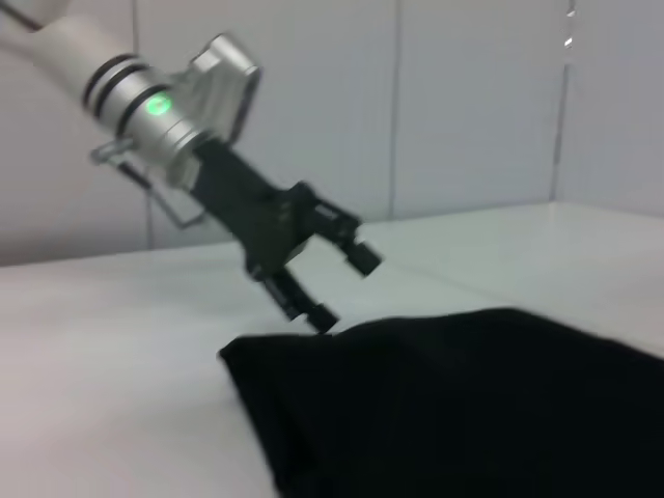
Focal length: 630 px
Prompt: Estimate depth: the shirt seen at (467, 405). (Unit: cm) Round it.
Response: 40cm

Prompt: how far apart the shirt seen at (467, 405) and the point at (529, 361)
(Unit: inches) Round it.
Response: 4in

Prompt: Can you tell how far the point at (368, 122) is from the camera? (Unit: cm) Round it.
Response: 101cm

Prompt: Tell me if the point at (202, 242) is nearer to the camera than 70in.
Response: yep

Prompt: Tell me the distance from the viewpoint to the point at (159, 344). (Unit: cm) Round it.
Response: 52cm

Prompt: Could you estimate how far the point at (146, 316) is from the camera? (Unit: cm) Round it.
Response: 58cm

